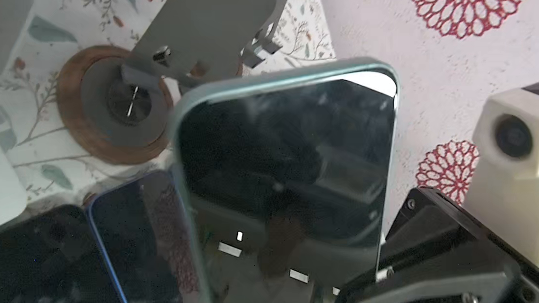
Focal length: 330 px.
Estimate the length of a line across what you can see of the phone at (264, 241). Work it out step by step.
True span: about 7.1 cm
Edge pixels: (193, 254), (382, 221)
Apparent span = sqrt((382 - 193)^2 + (254 - 221)^2) = 192 px
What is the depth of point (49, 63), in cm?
23.4
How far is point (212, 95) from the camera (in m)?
0.082
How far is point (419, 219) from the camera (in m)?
0.183
